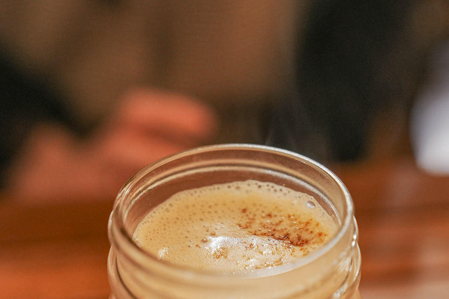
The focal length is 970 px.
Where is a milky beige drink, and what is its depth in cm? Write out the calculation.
Position in the image: (235, 226)
Edge pixels: (134, 232), (335, 222)
Size in the image = sqrt((335 - 134)^2 + (232 - 222)^2) = 201 px
Physical size: about 6.2 cm
Distance from the camera = focal length * physical size / size in the image = 970 * 6.2 / 201 = 29.9 cm
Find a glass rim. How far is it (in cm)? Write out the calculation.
Position in the image: (212, 275)
Edge pixels: (108, 225), (353, 216)
Size in the image = sqrt((353 - 108)^2 + (225 - 216)^2) = 245 px
Physical size: about 6.7 cm
Distance from the camera = focal length * physical size / size in the image = 970 * 6.7 / 245 = 26.5 cm
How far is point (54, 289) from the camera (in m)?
0.43
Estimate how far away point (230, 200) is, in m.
0.31
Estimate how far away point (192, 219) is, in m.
0.30
